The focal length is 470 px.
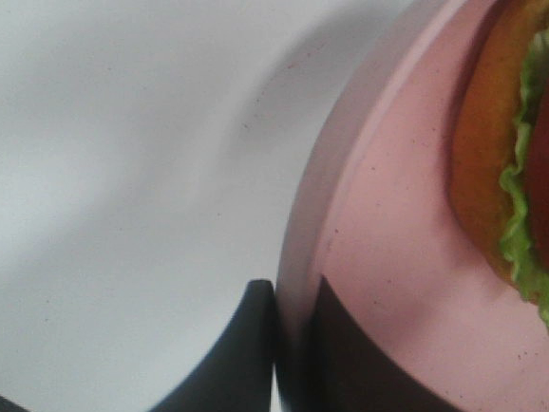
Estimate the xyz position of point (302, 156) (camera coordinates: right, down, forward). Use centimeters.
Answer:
(1.4, -2.4, 22.8)

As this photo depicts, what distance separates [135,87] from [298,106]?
0.244ft

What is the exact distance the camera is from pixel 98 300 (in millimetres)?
203

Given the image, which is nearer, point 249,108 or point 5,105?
point 5,105

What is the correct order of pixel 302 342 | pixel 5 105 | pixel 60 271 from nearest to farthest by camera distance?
1. pixel 302 342
2. pixel 5 105
3. pixel 60 271

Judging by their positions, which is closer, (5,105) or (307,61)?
(5,105)

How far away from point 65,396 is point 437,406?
18.9cm

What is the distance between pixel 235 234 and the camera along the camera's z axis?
0.737 feet

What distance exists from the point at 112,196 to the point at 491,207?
138 millimetres

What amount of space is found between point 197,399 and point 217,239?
0.506 feet

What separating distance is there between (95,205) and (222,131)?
0.195ft

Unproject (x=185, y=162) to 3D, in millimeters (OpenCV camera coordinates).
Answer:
(-37, -18, 200)

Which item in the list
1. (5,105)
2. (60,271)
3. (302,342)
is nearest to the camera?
(302,342)

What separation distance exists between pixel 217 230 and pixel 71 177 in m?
0.07

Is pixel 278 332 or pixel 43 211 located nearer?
pixel 278 332

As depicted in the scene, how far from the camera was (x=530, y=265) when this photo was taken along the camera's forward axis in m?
0.12

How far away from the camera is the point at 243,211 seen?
0.731 feet

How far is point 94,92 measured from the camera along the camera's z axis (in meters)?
0.17

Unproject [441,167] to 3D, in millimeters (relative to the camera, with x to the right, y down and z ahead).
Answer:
(44, -10, 125)

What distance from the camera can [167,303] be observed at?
220mm

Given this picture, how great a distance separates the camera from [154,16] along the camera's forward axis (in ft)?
0.57

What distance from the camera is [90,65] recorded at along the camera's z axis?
169 mm

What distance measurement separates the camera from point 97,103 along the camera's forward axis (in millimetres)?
175
